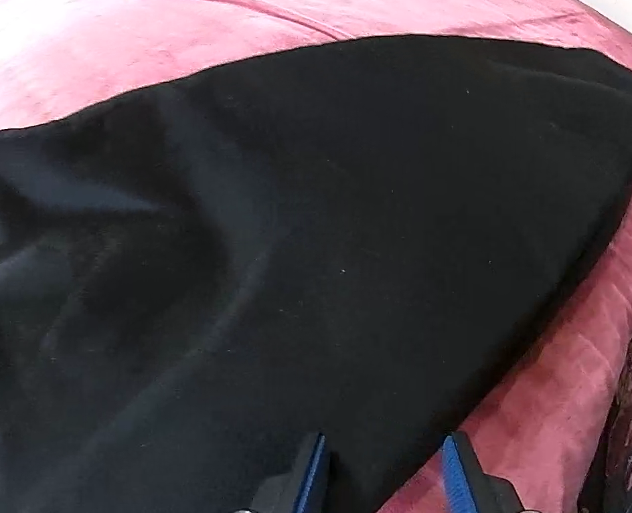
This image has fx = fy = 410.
> How long would a straight line from the pink blanket seen at (192, 5) to the black pants seen at (259, 239) be (inches)?
12.1 inches
> How long would a straight line from the surface at (114, 342) to the surface at (430, 68) be (inches)?
9.3 inches
> How long would a straight line from the surface at (483, 7) to the surface at (97, 50) be (inches)?
18.1 inches
> How long would a straight line from the surface at (112, 132) to the surface at (486, 267) be (inches)?
7.1 inches
> Does the surface at (347, 494) appear deeper in the image than the black pants seen at (259, 239)?
nope
> What's the camera depth reading for the surface at (483, 7) (inches)?
17.6 inches
> Which has the larger depth value, the surface at (112, 132) or the surface at (430, 68)?
the surface at (430, 68)
